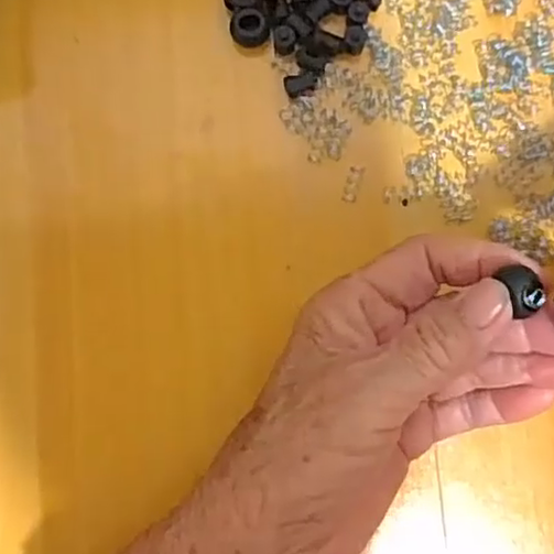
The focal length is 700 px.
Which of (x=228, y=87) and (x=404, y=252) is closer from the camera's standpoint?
(x=404, y=252)

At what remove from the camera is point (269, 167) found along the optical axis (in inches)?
12.00

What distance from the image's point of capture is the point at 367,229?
0.302 m

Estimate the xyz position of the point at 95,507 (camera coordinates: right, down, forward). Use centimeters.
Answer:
(-7.3, 9.1, 29.9)

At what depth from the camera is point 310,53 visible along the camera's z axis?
0.984 feet

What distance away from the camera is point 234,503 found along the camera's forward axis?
22.3 cm

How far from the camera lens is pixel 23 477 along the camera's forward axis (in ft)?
0.991

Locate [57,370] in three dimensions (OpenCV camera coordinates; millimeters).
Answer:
(-91, 38, 302)

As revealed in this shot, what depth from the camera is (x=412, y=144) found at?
11.88 inches

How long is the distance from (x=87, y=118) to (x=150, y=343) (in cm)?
10.4

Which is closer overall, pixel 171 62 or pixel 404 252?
pixel 404 252

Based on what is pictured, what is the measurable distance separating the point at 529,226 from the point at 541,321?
7.7 cm

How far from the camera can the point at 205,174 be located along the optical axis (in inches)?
12.01

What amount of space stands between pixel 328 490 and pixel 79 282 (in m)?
0.145

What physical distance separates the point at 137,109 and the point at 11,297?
0.097m

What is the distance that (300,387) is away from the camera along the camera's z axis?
22.6 cm

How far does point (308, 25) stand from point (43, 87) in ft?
0.405

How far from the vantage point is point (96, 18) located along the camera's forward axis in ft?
1.023

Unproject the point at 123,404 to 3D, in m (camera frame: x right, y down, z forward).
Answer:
(-0.063, 0.052, 0.301)
